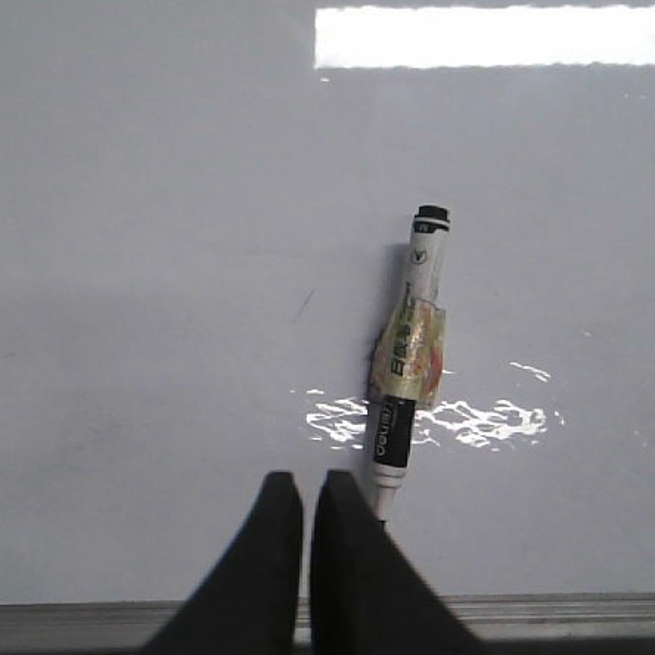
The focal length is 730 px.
Estimate the distance between the camera and the whiteboard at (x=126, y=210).
Answer: approx. 31.6cm
Distance of the marker from the lens?
Answer: approx. 29.3cm
how far to strafe and how far to raise or lower to aim at the whiteboard
Answer: 7.7cm to the left, then 0.4cm up
Is the gripper to the left of the marker in the image? Write 1 for yes and 0 for no.
Answer: 1
